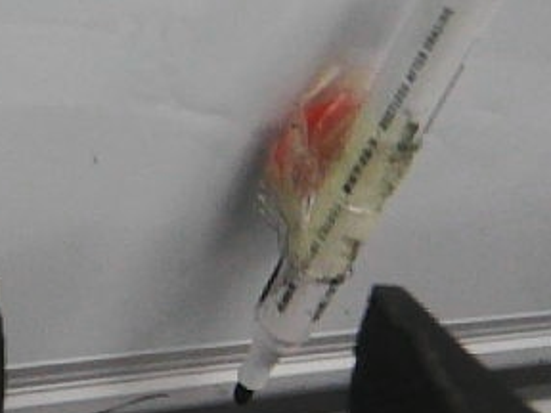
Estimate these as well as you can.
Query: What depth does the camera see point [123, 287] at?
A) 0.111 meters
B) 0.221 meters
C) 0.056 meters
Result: B
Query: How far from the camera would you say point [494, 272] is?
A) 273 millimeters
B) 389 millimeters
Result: A
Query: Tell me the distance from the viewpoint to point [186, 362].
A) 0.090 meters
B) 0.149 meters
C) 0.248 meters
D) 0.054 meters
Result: C
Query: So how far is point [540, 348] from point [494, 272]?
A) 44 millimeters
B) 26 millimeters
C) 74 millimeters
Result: A
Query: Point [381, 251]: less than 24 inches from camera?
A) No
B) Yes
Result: B
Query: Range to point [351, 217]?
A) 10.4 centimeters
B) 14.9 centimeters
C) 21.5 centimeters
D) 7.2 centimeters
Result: C
